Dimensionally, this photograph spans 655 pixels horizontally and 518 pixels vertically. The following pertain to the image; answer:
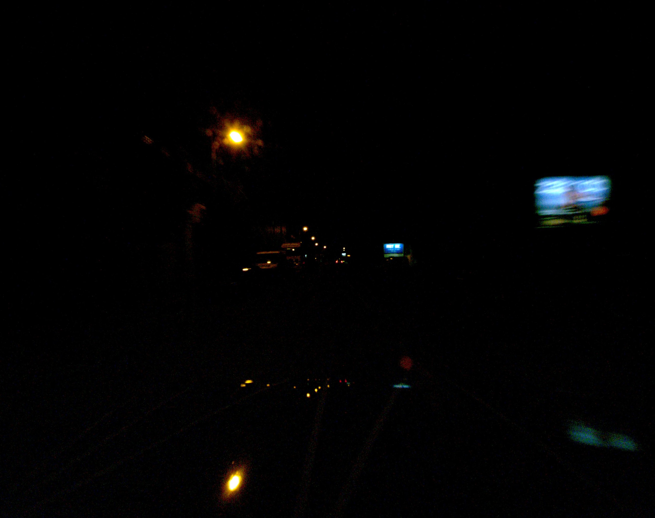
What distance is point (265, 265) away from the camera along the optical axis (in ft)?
50.9

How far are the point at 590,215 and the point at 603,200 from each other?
948 millimetres

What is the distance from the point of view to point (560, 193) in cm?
1143

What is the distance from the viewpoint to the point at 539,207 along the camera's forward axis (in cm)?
1140

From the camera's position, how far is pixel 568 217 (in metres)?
11.4

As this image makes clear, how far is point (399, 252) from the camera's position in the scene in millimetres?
43401

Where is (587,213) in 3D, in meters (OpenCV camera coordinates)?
(12.85, -2.40, 11.42)

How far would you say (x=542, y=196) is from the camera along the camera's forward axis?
37.4ft

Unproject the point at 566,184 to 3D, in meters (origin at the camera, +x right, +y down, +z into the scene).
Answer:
(11.77, -3.80, 11.40)

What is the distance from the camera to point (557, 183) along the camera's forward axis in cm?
1143

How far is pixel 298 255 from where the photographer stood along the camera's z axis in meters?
25.8

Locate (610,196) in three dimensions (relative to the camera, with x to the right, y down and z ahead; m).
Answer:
(13.91, -3.20, 11.36)

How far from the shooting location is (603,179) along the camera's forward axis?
11385mm

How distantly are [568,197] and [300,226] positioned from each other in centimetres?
5036

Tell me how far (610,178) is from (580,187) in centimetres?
144

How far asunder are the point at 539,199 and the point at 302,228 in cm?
4960
